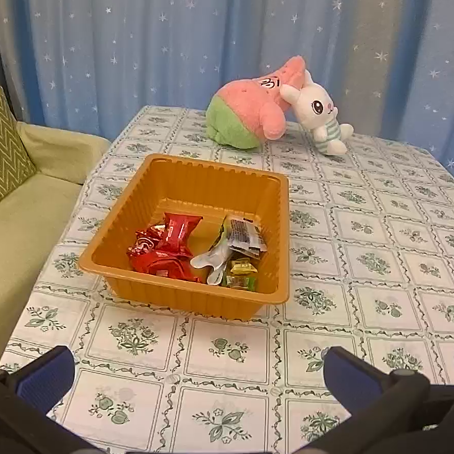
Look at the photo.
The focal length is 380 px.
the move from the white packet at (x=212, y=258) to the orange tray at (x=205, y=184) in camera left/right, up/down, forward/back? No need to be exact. 1 cm left, 11 cm up and 11 cm forward
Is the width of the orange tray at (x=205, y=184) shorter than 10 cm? no
